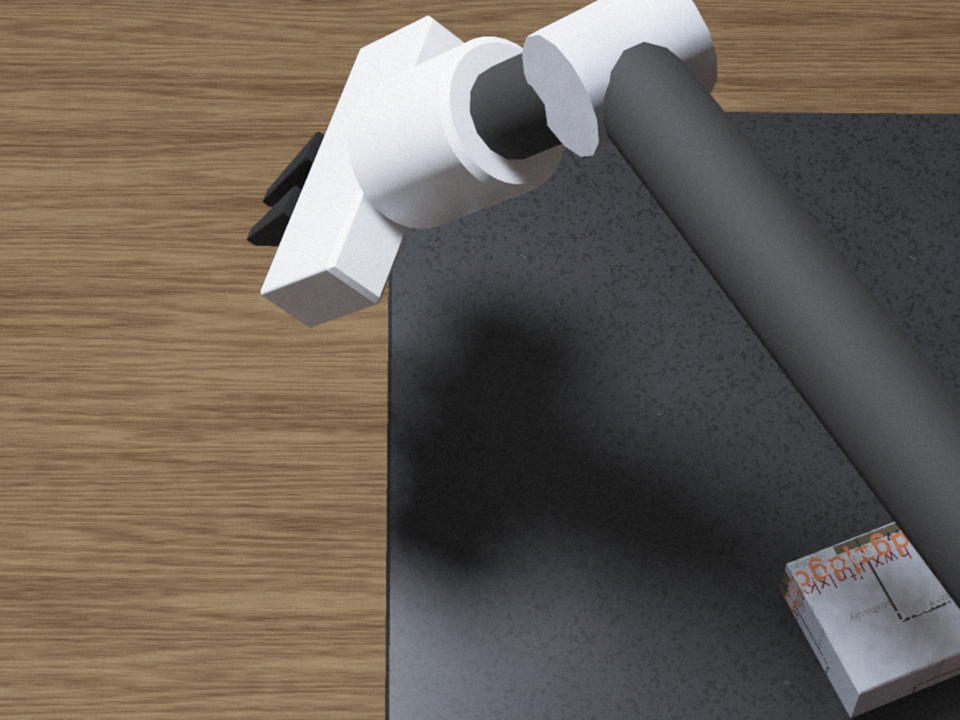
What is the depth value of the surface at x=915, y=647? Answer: 1.158 m
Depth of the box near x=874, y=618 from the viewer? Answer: 1.165 m
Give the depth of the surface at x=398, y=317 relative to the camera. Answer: 1.277 m
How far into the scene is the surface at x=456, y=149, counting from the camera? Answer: 1.028 m
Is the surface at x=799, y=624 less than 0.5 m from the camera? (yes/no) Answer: no
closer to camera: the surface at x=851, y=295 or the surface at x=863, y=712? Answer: the surface at x=851, y=295
